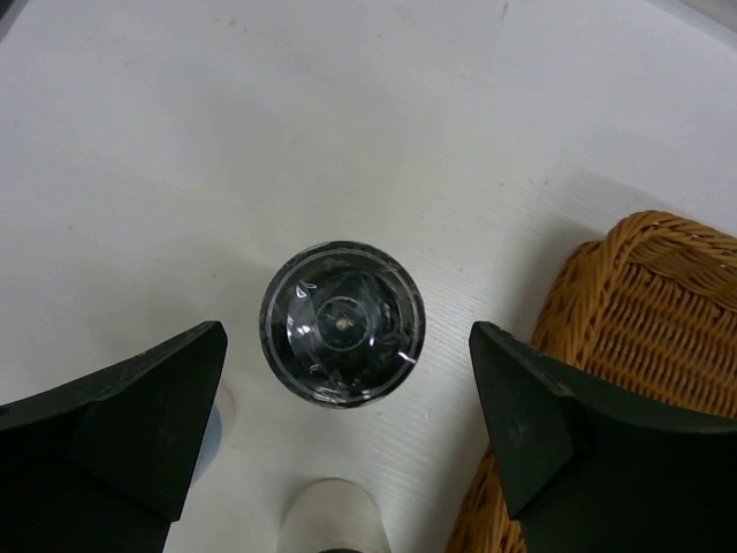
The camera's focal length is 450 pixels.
**Can you tell how far the dark-lidded bottle @ column 341, row 323 is from the camera (centimetres)?**
Around 16.6 centimetres.

**Can you tell how far the spot at pixel column 146, row 461 is from the camera (centimetres)?**
Around 9.7 centimetres.

**Can you tell how far the spot at pixel column 199, row 30 is from the camera (centimetres)?**
Around 30.8 centimetres.

**Can you tell how far the spot at pixel column 80, row 105 is from the camera (centimetres)?**
Around 29.6 centimetres.

**Can you tell how far the spot at pixel column 240, row 275 is from the camera (centimetres)?**
Around 29.4 centimetres.

